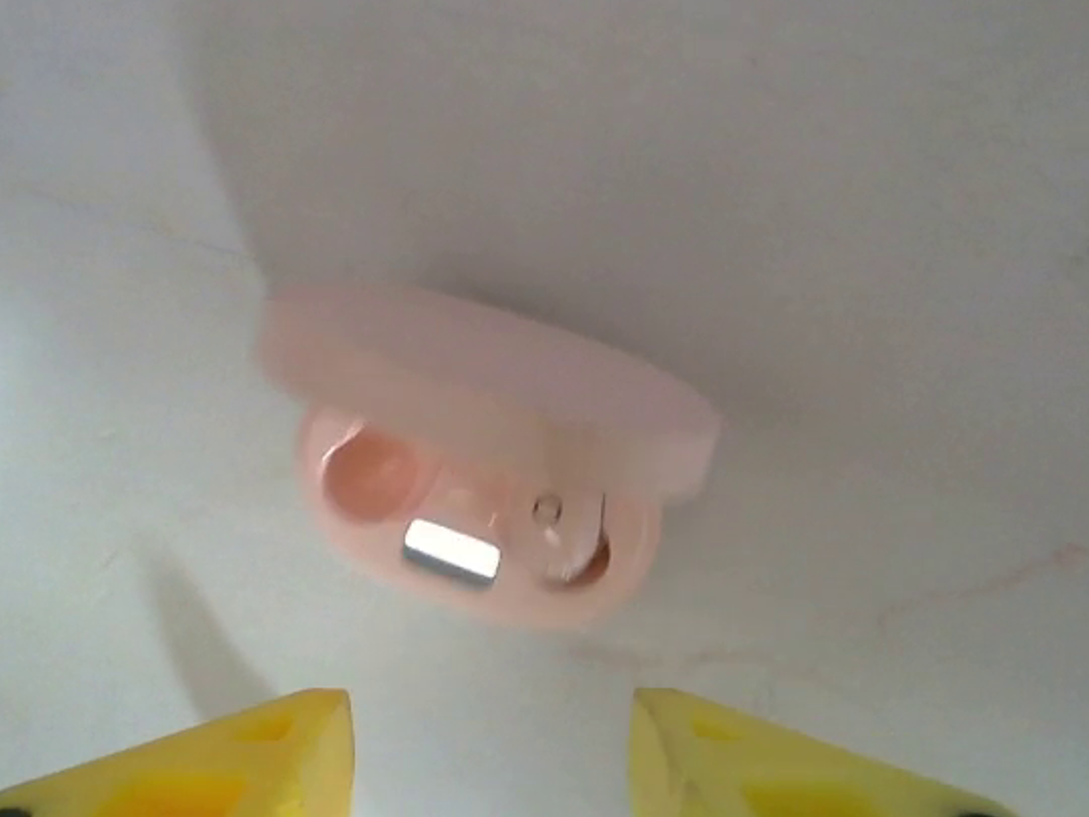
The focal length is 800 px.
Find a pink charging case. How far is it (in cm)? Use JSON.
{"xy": [495, 456], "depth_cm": 8.5}
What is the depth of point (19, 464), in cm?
16.2
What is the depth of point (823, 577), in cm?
13.4
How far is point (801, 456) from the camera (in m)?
0.129
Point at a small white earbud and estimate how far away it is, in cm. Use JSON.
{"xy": [553, 527], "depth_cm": 11.8}
